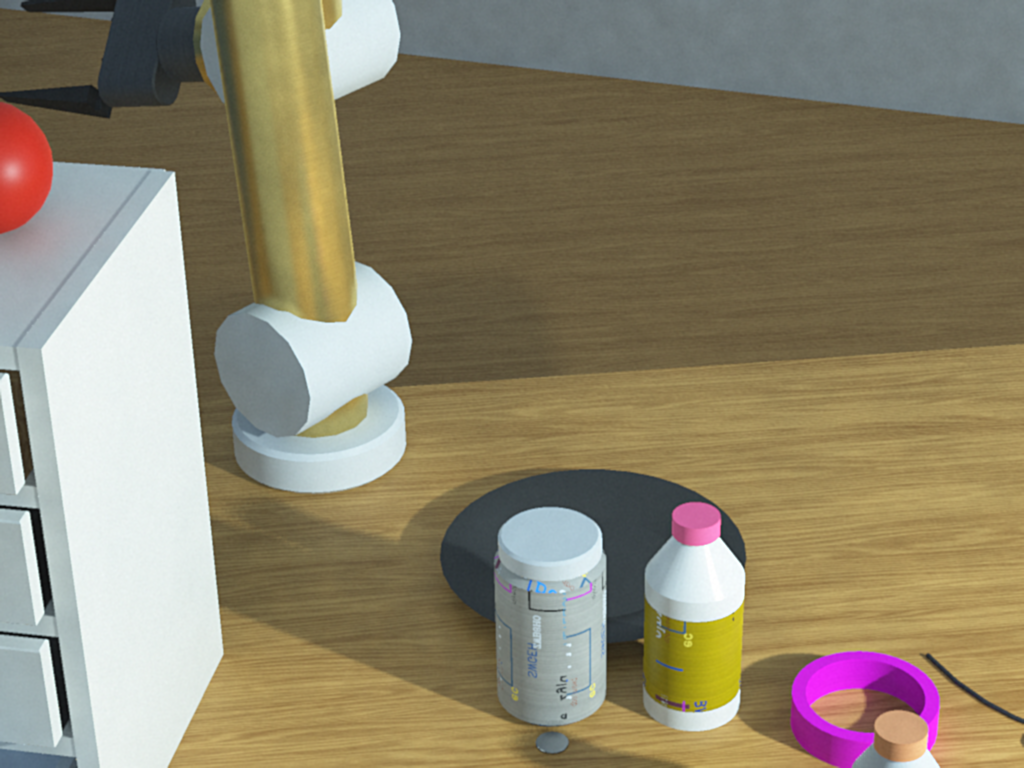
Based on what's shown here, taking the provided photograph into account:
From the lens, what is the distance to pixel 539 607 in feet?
4.65

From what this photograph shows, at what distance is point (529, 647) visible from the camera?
4.714ft

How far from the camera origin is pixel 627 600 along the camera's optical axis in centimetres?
158.5

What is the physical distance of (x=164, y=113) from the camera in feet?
15.27

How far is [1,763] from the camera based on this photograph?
4.628ft

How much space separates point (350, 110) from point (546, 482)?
119.72 inches

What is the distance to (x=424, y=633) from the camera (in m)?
1.56

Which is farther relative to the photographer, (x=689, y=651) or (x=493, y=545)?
(x=493, y=545)

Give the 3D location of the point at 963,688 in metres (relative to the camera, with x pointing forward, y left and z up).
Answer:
(1.496, -0.297, -0.200)

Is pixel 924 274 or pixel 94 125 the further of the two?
pixel 94 125

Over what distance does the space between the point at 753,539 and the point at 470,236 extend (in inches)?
99.68

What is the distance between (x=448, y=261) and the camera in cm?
406.0

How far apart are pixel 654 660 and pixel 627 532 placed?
0.21m

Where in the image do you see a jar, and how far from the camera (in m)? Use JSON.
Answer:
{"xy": [550, 616], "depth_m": 1.421}

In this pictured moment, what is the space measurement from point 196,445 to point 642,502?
1.239 ft

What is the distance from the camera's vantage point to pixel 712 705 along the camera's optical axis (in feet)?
4.79

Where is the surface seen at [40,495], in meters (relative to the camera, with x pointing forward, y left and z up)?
(1.228, 0.254, -0.060)

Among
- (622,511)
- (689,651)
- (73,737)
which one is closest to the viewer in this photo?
(73,737)
